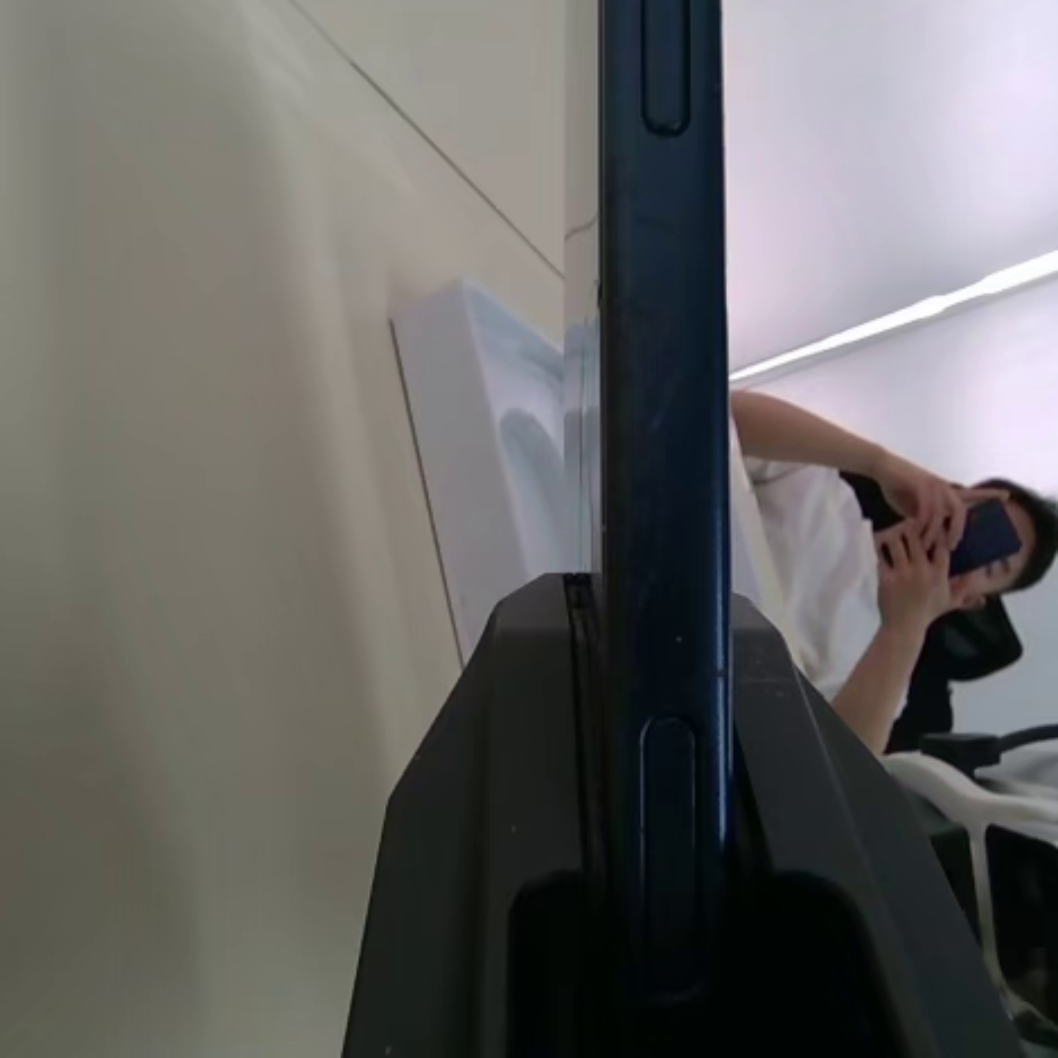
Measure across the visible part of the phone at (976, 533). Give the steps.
Real span ≈ 6.4 cm
Edges: (967, 510), (988, 562)
Span in pixels = √((988 − 967)² + (562 − 510)²) = 56 px
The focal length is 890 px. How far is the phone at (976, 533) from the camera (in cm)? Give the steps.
Distance from the camera = focal length × real span ÷ span in pixels = 890 × 6.4 ÷ 56 = 101.7 cm
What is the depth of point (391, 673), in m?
0.211
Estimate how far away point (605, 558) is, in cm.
6.3
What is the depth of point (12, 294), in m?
0.147
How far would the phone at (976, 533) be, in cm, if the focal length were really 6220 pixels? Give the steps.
Distance from the camera = focal length × real span ÷ span in pixels = 6220 × 6.4 ÷ 56 = 710.9 cm
